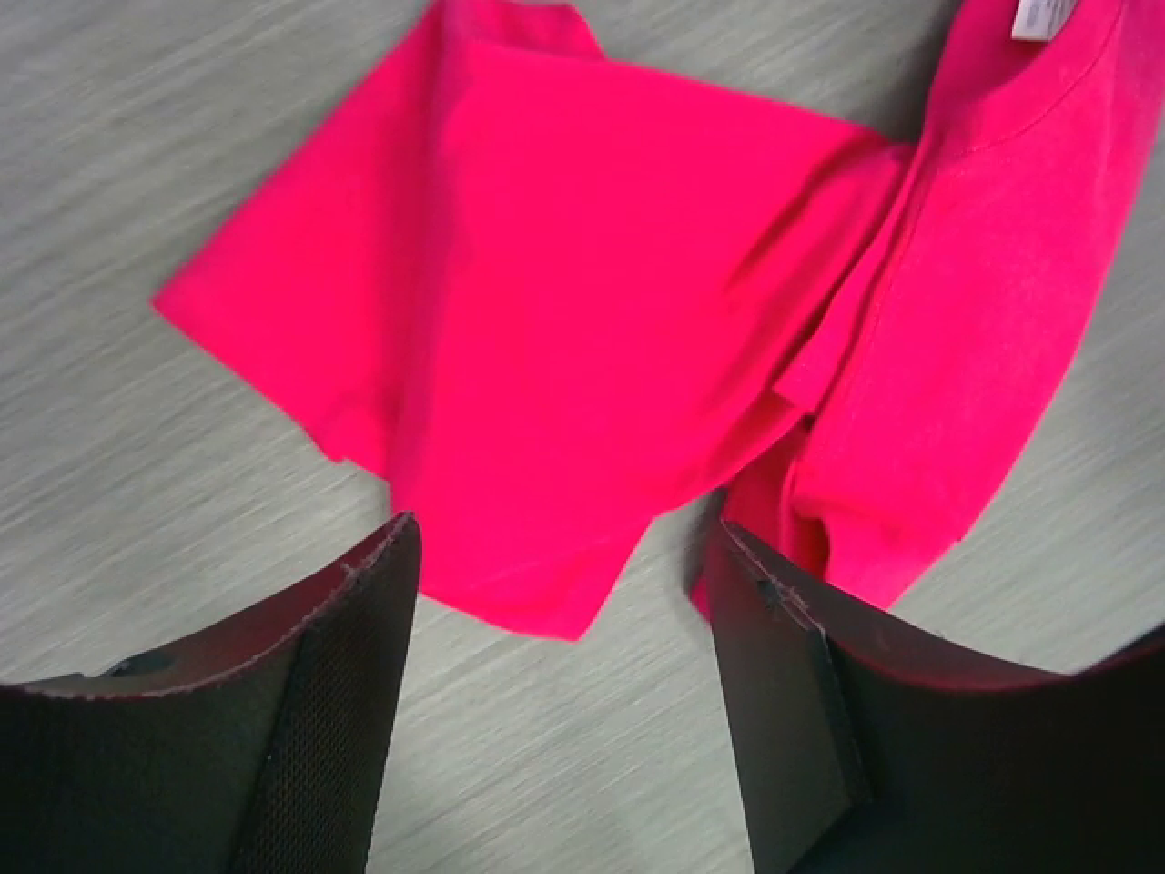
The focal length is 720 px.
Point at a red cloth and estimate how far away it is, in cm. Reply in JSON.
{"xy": [559, 286], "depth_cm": 26.8}
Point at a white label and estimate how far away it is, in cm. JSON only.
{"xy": [1042, 28], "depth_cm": 27.8}
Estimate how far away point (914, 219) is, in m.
0.271
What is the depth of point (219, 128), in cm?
24.7
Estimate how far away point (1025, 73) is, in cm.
26.6
